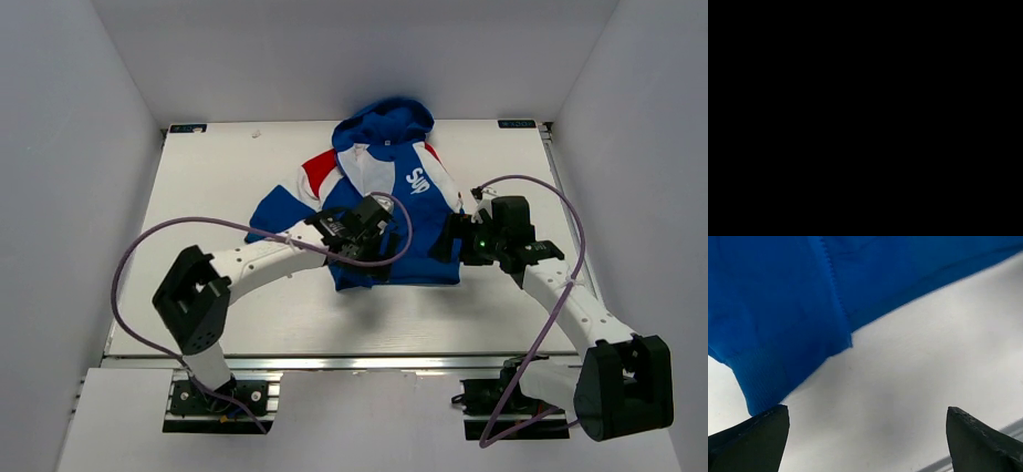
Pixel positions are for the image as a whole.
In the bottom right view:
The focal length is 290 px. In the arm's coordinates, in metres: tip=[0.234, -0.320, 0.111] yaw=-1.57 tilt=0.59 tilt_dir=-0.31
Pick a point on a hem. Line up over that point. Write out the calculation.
Hem: at (773, 378)
Spot straight below the gripper: (847, 362)
Offset right in the image ~ -0.053 m
Offset up in the image ~ 0.006 m, after correcting for the viewing angle (in raw pixels, the point is below the landing spot)
Image right, in the arm's axes = (cos(yaw), sin(yaw)) = (cos(-1.57), sin(-1.57)) = (0.001, -1.000)
Image up, in the arm's axes = (-sin(yaw), cos(yaw)) = (1.000, 0.001)
Move = offset right * image right + offset up * image up = -0.053 * (0.001, -1.000) + 0.006 * (1.000, 0.001) = (0.006, 0.053) m
New position = tip + move = (0.234, -0.320) + (0.006, 0.053) = (0.240, -0.267) m
Distance to move = sqrt(0.006**2 + 0.053**2) = 0.053 m
Lined up to begin with (within 0.02 m)? 0.053 >= 0.02, so no
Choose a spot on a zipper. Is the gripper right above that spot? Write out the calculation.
Zipper: at (827, 271)
Spot straight below the gripper: (847, 362)
Offset right in the image ~ -0.014 m
Offset up in the image ~ 0.072 m
Image right, in the arm's axes = (cos(yaw), sin(yaw)) = (cos(-1.57), sin(-1.57)) = (0.001, -1.000)
Image up, in the arm's axes = (-sin(yaw), cos(yaw)) = (1.000, 0.001)
Move = offset right * image right + offset up * image up = -0.014 * (0.001, -1.000) + 0.072 * (1.000, 0.001) = (0.072, 0.014) m
New position = tip + move = (0.234, -0.320) + (0.072, 0.014) = (0.306, -0.306) m
Distance to move = sqrt(0.072**2 + 0.014**2) = 0.073 m
Lined up (within 0.02 m)? 0.073 >= 0.02, so no
